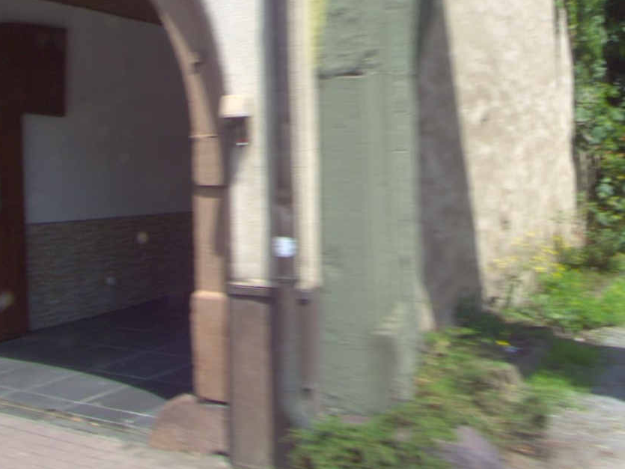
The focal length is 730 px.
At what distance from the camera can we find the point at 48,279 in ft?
25.1

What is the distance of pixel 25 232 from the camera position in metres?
7.38

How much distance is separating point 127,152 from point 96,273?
1.35 metres

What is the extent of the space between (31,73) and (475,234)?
4.63m

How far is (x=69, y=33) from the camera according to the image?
7.83 metres

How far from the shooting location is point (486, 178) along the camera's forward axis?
18.2 ft

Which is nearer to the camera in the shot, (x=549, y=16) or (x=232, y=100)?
(x=232, y=100)

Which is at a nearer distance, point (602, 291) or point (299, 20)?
point (299, 20)

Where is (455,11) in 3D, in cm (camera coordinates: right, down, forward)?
(100, -149, 498)

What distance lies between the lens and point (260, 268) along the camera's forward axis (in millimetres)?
3591

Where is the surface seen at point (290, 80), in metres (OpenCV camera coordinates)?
(-0.10, -0.68, 3.37)

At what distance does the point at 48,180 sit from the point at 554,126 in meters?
5.26

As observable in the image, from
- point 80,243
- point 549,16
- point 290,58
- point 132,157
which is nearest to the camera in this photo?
point 290,58

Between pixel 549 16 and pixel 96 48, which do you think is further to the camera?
pixel 96 48

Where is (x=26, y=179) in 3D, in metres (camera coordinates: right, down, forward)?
(-2.80, -0.53, 7.45)

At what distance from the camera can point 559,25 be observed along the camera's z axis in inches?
303

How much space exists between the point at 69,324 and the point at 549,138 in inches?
207

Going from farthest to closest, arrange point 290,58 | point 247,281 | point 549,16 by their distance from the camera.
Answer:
point 549,16
point 247,281
point 290,58

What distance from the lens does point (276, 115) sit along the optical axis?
336 centimetres

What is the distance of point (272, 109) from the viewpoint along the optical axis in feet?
11.2

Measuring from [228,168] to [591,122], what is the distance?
21.9ft

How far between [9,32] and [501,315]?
5180 millimetres

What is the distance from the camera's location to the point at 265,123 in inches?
140
